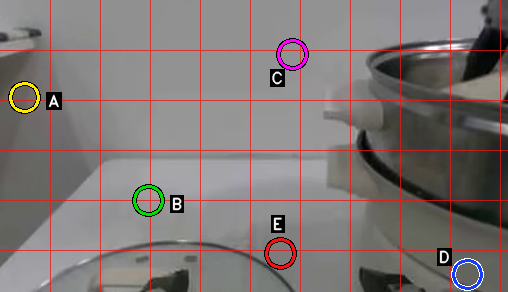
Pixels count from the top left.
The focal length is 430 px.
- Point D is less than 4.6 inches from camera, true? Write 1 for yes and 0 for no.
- 0
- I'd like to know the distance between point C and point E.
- 12.9 inches.
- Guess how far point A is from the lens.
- 28.8 inches.
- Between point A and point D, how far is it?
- 28.3 inches.
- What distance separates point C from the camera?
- 26.4 inches.
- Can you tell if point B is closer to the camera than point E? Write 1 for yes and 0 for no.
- 0
